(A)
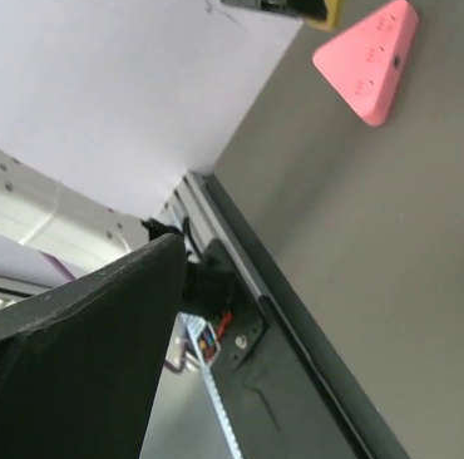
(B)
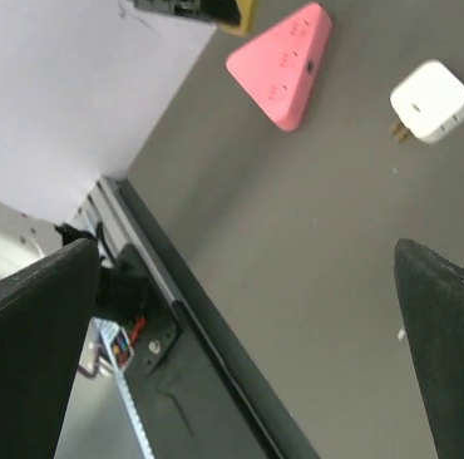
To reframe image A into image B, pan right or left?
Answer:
Right.
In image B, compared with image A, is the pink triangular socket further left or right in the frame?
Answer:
Left.
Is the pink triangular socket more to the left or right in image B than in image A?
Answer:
Left.
